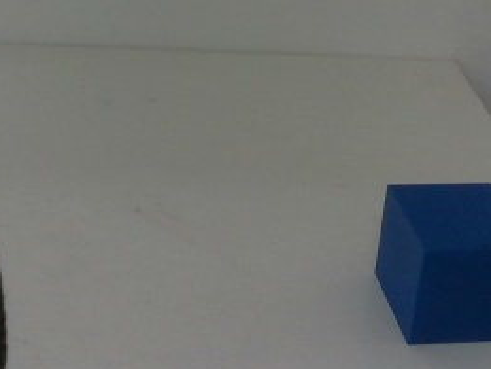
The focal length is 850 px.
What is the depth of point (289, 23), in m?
0.662
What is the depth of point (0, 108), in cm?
56.6
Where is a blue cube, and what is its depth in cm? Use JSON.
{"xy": [454, 262], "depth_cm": 35.5}
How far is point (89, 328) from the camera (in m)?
0.375
